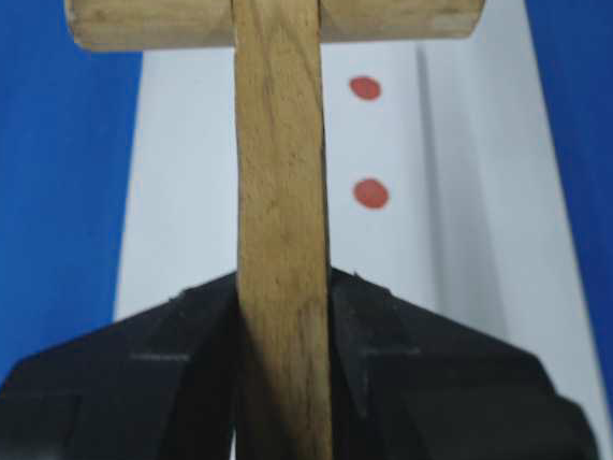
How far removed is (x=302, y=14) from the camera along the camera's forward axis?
134mm

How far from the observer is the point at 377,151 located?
35.4 cm

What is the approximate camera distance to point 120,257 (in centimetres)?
31.5

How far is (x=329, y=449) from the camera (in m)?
0.12

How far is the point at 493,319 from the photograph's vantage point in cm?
33.4

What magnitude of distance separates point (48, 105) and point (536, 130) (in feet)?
0.86

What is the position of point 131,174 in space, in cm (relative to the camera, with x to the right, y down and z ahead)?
(-8.4, -2.7, 33.6)

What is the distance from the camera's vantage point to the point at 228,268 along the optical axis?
0.32 m

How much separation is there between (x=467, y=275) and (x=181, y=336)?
27.1 cm

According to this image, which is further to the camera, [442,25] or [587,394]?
[587,394]

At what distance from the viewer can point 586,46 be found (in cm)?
43.6

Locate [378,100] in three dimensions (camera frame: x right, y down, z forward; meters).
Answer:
(0.038, -0.068, 0.369)

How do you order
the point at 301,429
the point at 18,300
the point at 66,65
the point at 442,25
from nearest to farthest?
the point at 301,429
the point at 442,25
the point at 18,300
the point at 66,65

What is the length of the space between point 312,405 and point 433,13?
0.265ft

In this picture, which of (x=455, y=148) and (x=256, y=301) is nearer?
(x=256, y=301)

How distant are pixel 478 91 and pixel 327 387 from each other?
0.32 m

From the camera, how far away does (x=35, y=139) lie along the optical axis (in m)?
0.34

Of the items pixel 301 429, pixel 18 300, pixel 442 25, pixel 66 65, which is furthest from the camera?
pixel 66 65

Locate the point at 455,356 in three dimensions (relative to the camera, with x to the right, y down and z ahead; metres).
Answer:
(0.018, 0.015, 0.084)

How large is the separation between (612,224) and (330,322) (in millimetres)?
295

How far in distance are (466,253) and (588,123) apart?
0.12 meters

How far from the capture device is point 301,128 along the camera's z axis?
12.9 centimetres
